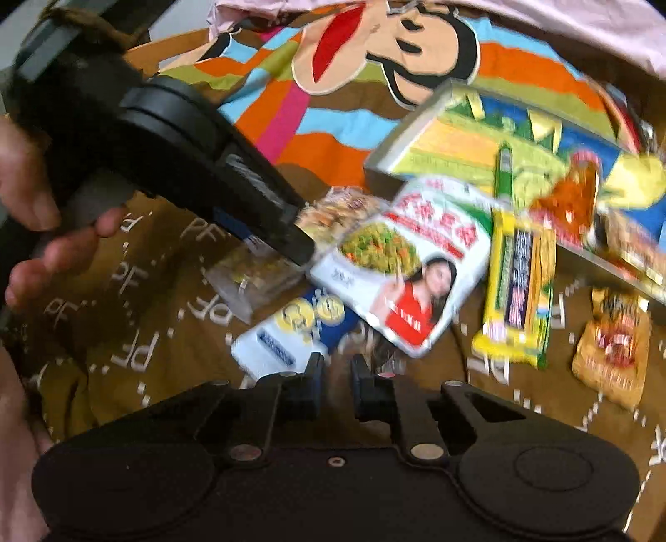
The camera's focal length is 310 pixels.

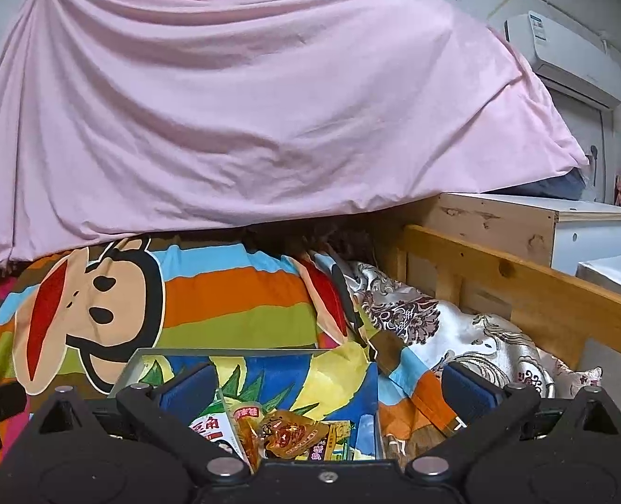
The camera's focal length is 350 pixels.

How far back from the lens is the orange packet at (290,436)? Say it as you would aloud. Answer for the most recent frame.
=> Thirty-four centimetres
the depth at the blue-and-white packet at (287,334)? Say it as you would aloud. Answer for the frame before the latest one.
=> Seventeen centimetres
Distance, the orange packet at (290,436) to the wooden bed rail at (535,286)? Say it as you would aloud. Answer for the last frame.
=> Thirty-four centimetres
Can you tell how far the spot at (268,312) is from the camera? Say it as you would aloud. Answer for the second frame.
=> Fifty-five centimetres
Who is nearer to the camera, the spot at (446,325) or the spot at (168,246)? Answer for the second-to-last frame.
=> The spot at (446,325)
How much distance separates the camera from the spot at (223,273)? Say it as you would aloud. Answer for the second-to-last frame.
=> Nineteen centimetres
